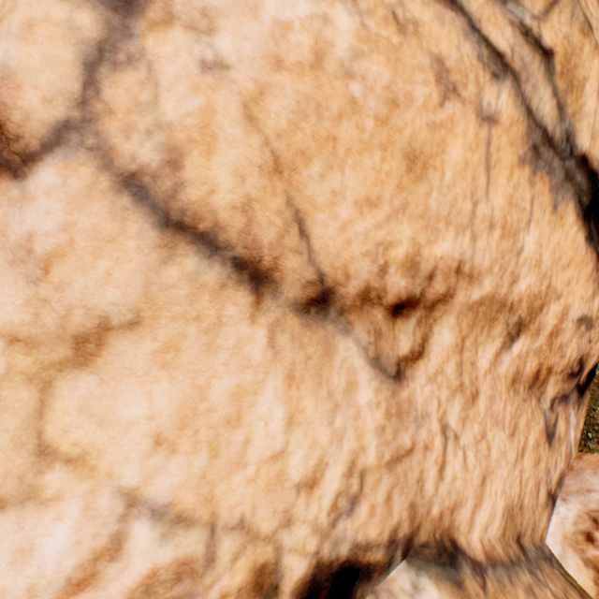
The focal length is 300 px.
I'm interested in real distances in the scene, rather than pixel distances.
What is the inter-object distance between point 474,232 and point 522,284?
1512 millimetres

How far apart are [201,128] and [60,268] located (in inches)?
51.6

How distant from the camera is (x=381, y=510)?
2.84 metres

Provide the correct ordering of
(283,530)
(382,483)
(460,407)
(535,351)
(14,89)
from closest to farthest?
(14,89) → (283,530) → (382,483) → (460,407) → (535,351)

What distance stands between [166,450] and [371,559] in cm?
222

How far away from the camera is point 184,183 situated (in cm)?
207

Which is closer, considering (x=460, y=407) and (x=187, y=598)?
(x=187, y=598)

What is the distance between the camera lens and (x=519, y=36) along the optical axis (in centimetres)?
387

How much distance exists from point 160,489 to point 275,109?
285 centimetres

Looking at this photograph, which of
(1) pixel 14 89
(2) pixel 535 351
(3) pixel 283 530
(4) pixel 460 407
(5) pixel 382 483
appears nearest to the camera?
(1) pixel 14 89

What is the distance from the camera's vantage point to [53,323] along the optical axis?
1836 millimetres

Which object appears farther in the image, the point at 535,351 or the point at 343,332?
the point at 535,351

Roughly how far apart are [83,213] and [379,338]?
2592 mm

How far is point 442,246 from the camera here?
3457mm

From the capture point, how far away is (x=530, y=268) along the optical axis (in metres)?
4.54

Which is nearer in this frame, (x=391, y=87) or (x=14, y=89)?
(x=14, y=89)

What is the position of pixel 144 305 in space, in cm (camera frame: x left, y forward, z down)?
(102, 197, 4)

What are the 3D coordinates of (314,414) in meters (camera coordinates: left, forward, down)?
(-0.12, 2.48, 0.95)

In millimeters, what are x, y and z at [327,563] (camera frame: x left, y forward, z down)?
(-230, 2492, 2200)

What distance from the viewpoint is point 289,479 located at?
92.0 inches

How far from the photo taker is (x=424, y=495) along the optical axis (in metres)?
3.20

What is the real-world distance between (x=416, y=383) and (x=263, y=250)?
2.25 metres

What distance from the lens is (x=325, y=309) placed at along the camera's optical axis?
2.60m
